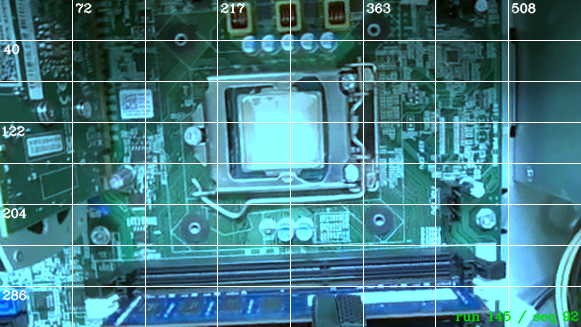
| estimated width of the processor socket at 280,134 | 5.1 centimetres |
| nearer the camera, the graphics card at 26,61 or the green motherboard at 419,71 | The graphics card |
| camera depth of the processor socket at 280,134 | 19.0 centimetres |
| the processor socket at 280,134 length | 7.4 centimetres |
